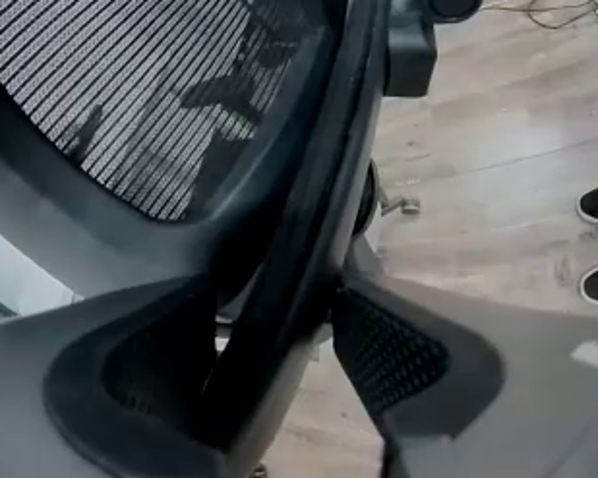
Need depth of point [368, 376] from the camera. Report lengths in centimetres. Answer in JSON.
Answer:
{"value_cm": 10.8}
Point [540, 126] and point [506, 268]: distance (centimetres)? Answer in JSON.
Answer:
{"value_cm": 44.6}
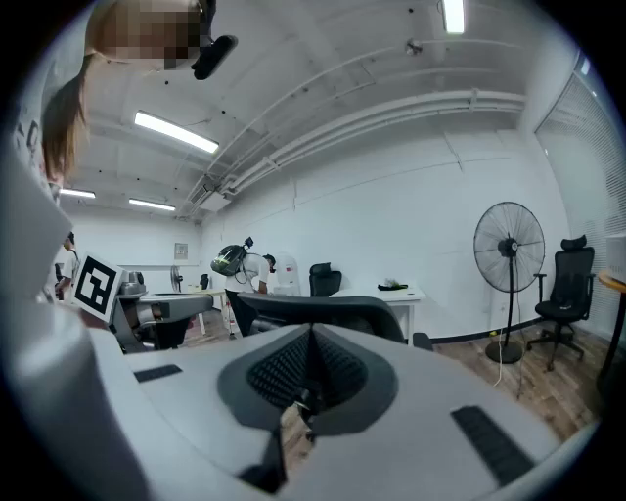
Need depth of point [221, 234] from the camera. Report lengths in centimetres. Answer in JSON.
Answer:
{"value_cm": 348.1}
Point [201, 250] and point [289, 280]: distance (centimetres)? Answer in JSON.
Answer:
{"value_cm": 388.1}
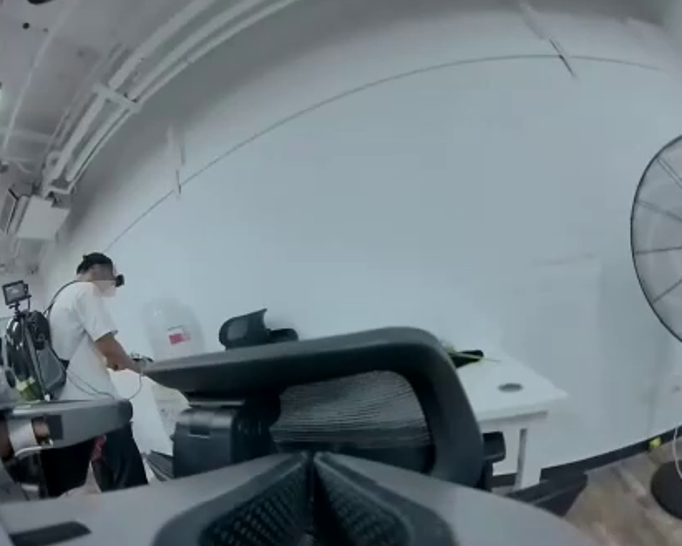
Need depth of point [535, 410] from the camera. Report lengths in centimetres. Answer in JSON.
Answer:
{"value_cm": 44.7}
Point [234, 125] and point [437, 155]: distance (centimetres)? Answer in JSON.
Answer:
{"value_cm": 119.3}
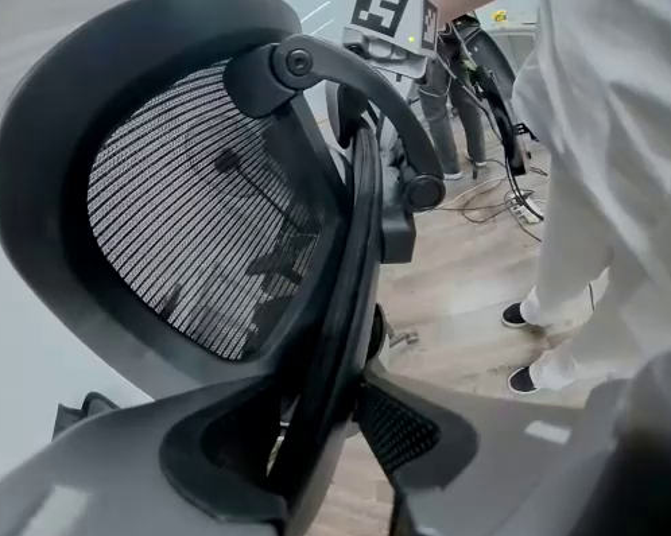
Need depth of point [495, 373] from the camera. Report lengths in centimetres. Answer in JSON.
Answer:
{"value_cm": 61.2}
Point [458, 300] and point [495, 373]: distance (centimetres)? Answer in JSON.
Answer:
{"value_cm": 35.0}
